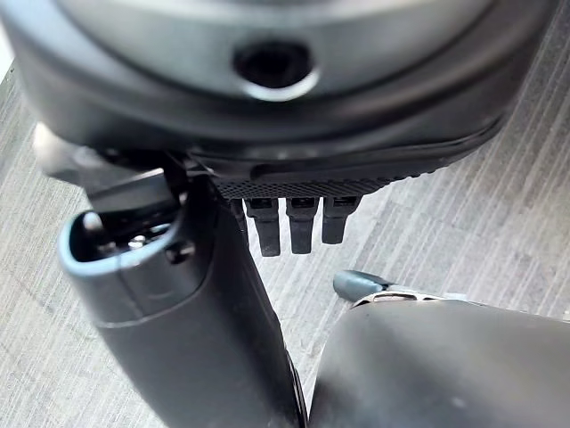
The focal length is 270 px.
The actual distance between the spot at pixel (369, 179) and the spot at pixel (153, 88) is close to 5.9 cm.
In this image, the depth of the spot at pixel (510, 129) is roughly 56.4 cm.
The spot at pixel (153, 88) is at a depth of 4.3 cm.
Seen from the camera, the spot at pixel (232, 167) lies at a depth of 6.3 cm.
The distance between the lens and the spot at pixel (351, 52) is 4.2 cm.
From the spot at pixel (232, 167) to the spot at pixel (500, 331) it is 11.1 cm.
The camera sees the spot at pixel (276, 172) at a depth of 7.2 cm.
